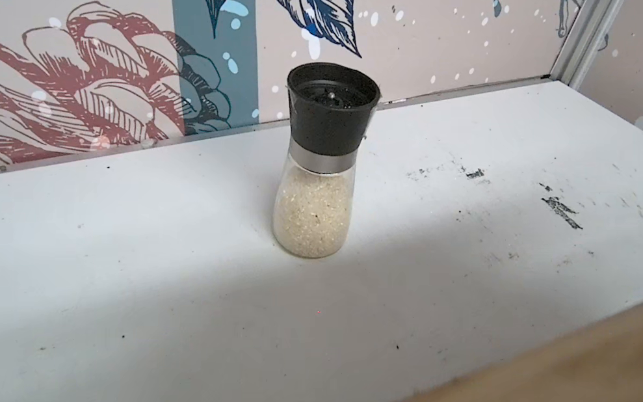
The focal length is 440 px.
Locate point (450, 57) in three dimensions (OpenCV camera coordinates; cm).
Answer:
(18.5, -19.2, 63.5)

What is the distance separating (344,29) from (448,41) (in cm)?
17.7

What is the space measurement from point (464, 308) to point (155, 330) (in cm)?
22.5

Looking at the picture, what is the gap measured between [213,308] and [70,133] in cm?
24.4

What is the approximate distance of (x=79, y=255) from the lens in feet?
1.051

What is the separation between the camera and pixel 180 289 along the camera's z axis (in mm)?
312

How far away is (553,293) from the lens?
1.196ft

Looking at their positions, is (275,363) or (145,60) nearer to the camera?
(275,363)

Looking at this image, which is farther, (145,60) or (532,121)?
(532,121)

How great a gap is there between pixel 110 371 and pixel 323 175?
17.7 centimetres

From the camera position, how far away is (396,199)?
0.426 metres

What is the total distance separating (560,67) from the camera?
0.765m

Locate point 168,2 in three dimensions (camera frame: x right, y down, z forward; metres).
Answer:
(-0.142, -0.173, 0.412)

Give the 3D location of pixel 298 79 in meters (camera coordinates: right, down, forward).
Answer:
(-0.015, -0.076, 0.297)

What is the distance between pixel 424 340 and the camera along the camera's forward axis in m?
0.312

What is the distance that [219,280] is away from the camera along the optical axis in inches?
12.68

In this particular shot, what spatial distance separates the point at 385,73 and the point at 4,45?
41.7cm

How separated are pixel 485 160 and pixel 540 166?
0.071 metres

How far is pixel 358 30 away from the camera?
53.6 cm

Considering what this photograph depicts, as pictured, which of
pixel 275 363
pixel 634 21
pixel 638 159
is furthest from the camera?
pixel 634 21

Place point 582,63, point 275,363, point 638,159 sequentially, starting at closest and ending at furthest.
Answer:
point 275,363 → point 638,159 → point 582,63

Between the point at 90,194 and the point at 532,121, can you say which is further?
the point at 532,121

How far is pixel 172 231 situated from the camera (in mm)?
352
